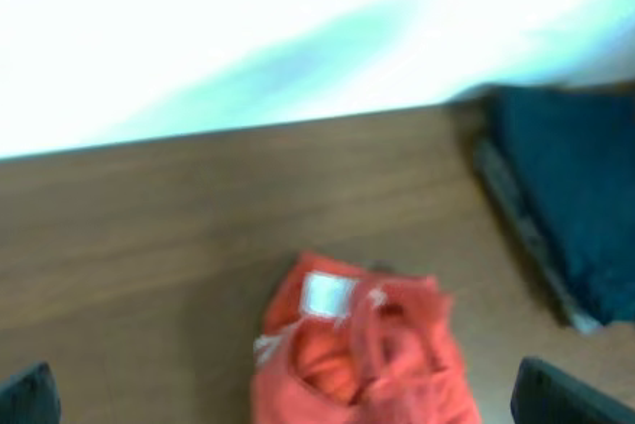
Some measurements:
left or right of the gripper, the cloth located at (366, 413)? Answer in a sentence. Compared with the jaws, the cloth located at (366, 413) is off to the right.
How far above or below the gripper's pointing line does the cloth located at (366, 413) sit in the in-hand camera, in cm? Answer in a sentence. In the gripper frame, the vertical correction needed to align with the cloth located at (366, 413) is 22.4 centimeters down.
What is the distance between the camera and the cloth located at (366, 413), in cm? Answer in a sentence. The cloth located at (366, 413) is at a depth of 36.5 centimeters.
